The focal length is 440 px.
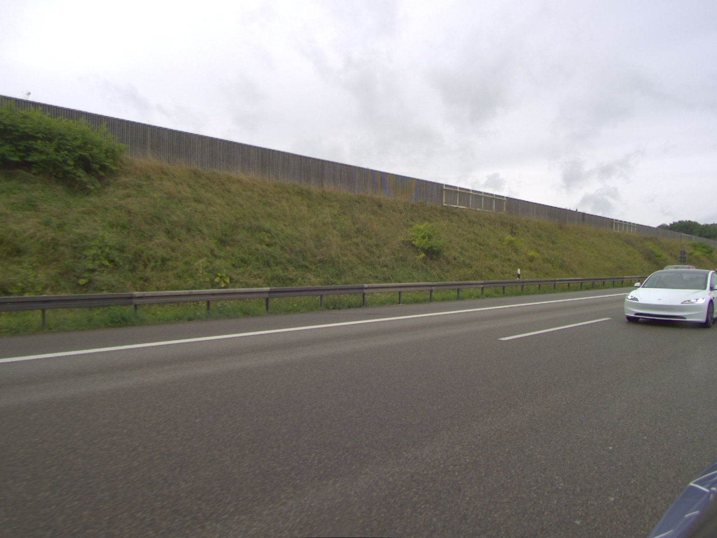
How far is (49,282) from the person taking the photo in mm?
12645

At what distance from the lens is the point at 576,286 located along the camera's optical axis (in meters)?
30.7

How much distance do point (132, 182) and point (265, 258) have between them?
6884 mm

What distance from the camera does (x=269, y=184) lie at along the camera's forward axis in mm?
26279

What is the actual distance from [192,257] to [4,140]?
817cm

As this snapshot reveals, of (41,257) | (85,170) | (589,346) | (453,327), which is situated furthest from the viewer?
(85,170)

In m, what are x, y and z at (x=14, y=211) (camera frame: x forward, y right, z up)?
(14.85, -11.77, 1.88)

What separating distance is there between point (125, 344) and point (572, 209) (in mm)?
59314

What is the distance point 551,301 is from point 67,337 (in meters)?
17.0

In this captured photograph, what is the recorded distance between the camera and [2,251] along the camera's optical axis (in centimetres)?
1340

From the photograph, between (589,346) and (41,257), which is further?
(41,257)

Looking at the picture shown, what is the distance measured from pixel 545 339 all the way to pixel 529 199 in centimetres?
4490

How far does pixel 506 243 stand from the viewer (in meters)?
36.6

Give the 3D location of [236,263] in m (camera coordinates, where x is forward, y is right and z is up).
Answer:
(18.16, -5.01, 0.21)

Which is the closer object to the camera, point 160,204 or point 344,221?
point 160,204

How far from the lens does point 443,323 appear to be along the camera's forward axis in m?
11.4

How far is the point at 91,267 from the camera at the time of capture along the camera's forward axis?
14.0 m

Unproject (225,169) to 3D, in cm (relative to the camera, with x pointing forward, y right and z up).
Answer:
(2585, -784, 564)

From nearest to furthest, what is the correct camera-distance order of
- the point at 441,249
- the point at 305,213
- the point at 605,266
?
the point at 305,213, the point at 441,249, the point at 605,266

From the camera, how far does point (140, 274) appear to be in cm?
1500

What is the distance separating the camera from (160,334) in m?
9.26

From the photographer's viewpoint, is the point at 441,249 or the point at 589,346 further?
the point at 441,249

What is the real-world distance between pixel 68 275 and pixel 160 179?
8.56 m
